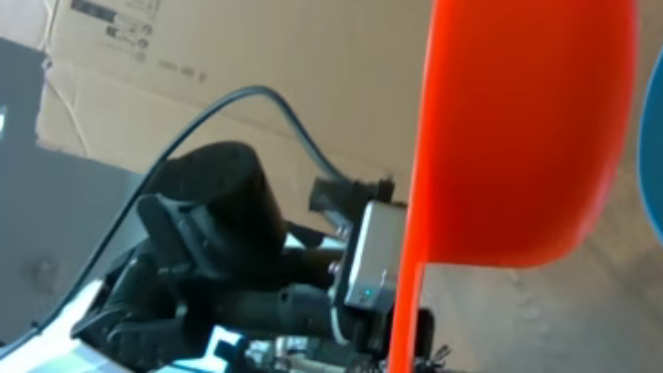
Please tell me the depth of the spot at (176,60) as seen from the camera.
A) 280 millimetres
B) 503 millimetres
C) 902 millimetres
C) 902 millimetres
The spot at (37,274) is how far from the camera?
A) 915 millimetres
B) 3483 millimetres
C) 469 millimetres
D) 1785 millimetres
B) 3483 millimetres
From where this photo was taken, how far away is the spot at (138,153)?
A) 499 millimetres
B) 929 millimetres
B) 929 millimetres
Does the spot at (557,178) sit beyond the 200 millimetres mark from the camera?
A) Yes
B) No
B) No
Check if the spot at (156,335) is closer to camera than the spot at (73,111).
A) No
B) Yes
B) Yes
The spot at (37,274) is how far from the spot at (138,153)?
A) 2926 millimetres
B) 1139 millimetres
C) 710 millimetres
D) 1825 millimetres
A) 2926 millimetres
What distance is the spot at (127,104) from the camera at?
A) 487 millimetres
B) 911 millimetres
B) 911 millimetres
